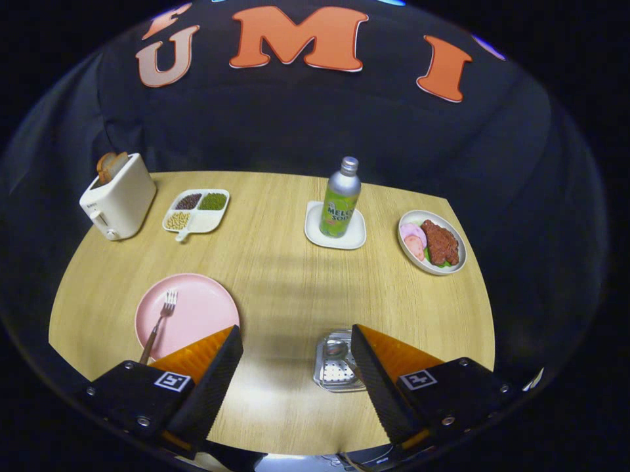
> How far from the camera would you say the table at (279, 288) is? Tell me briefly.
Depth: 14.3 inches.
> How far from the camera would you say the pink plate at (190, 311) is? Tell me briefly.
Depth: 11.9 inches.
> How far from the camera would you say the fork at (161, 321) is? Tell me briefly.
Depth: 10.8 inches.
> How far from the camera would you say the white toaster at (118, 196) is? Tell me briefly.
Depth: 12.0 inches.
